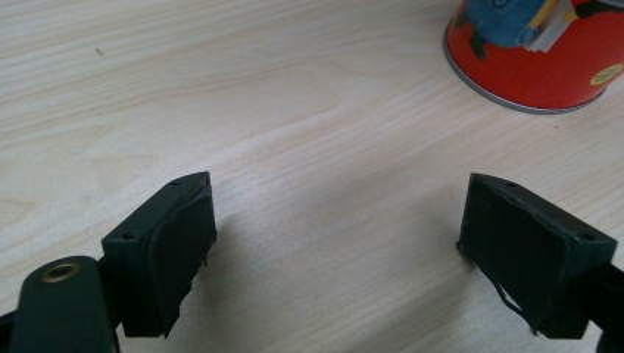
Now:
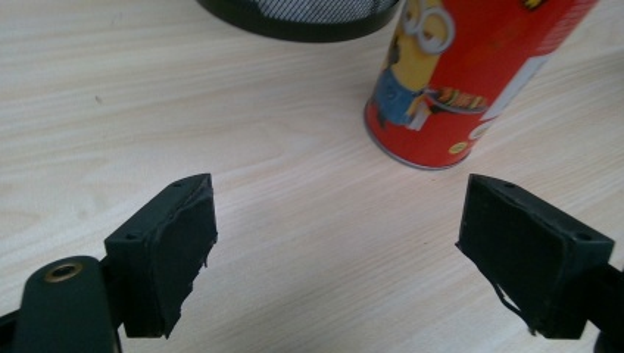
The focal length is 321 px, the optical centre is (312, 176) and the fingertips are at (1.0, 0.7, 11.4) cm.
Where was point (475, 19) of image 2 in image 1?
out of view
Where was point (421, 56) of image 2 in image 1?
out of view
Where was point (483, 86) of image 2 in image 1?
out of view
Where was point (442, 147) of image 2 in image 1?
[581, 75]
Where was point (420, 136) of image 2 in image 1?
[546, 60]
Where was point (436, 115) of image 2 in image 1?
[585, 20]
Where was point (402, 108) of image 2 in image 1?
[522, 17]
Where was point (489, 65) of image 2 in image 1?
out of view
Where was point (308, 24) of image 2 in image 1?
out of view
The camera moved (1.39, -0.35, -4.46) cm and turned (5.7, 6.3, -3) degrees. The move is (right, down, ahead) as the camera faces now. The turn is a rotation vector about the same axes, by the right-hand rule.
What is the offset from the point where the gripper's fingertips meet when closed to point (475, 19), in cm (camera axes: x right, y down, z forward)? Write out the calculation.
Same point in image 1: out of view, so can't triangulate
Depth ~ 11.7 cm
Right of the camera = (x - centre x) * depth / focal length = (475 - 312) * 11.7 / 321 = 5.9 cm
Down from the camera = (y - centre y) * depth / focal length = (19 - 176) * 11.7 / 321 = -5.7 cm
Offset = (right, down, depth) - fingertips = (5.9, -5.7, 11.7) - (1.0, 0.7, 11.4) = (4.9, -6.4, 0.3) cm
Between the fingers? no
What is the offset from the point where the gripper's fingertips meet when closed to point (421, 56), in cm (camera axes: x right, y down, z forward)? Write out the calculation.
Same point in image 1: out of view, so can't triangulate
Depth ~ 14.0 cm
Right of the camera = (x - centre x) * depth / focal length = (421 - 312) * 14.0 / 321 = 4.8 cm
Down from the camera = (y - centre y) * depth / focal length = (56 - 176) * 14.0 / 321 = -5.2 cm
Offset = (right, down, depth) - fingertips = (4.8, -5.2, 14.0) - (1.0, 0.7, 11.4) = (3.8, -5.9, 2.6) cm
Between the fingers? no
